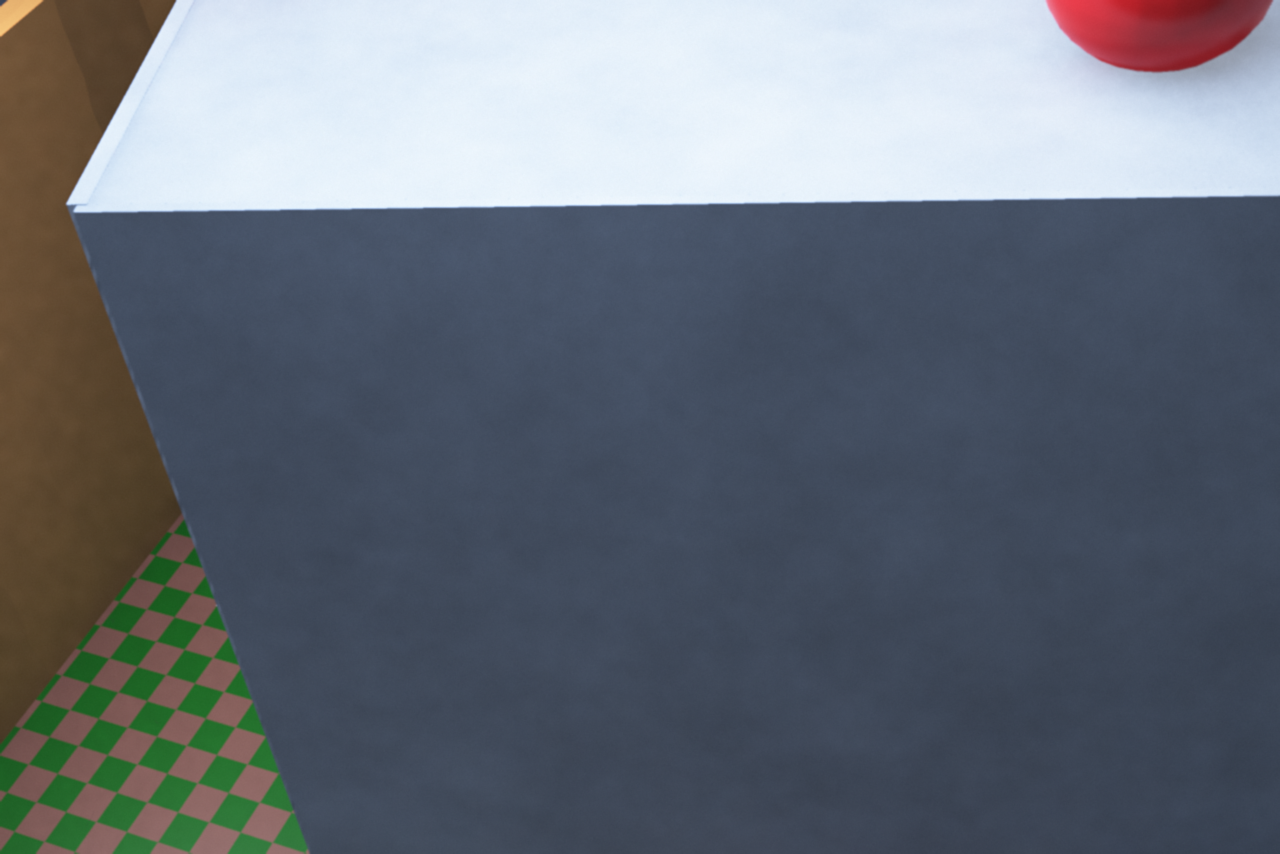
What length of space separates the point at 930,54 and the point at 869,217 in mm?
83

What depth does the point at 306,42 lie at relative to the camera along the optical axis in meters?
0.616

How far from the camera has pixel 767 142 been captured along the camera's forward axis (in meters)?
0.549

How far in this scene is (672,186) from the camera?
0.536 metres

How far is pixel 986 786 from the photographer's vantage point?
71.6 cm

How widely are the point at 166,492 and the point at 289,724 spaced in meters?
0.481

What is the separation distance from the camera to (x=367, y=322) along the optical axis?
57.3 cm

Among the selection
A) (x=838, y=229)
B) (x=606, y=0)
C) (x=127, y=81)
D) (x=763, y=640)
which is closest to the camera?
(x=838, y=229)

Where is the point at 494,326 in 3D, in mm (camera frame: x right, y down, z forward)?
(-47, -32, 569)

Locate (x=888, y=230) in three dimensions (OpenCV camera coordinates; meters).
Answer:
(0.074, -0.059, 0.529)

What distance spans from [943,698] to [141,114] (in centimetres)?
36.3

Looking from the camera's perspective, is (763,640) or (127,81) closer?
(763,640)

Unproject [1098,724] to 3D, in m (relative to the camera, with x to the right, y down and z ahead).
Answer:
(0.177, 0.115, 0.682)

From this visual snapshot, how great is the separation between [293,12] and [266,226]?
120 millimetres

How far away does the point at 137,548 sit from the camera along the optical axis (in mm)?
1155

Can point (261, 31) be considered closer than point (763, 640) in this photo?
Yes

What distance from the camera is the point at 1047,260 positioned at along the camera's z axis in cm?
53.2

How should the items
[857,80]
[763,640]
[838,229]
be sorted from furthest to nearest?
[763,640]
[857,80]
[838,229]

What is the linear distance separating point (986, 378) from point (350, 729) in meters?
0.315

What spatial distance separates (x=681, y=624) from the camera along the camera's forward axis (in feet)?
2.176

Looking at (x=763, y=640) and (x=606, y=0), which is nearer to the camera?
(x=606, y=0)

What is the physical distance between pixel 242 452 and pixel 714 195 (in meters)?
0.201

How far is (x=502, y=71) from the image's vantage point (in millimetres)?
592
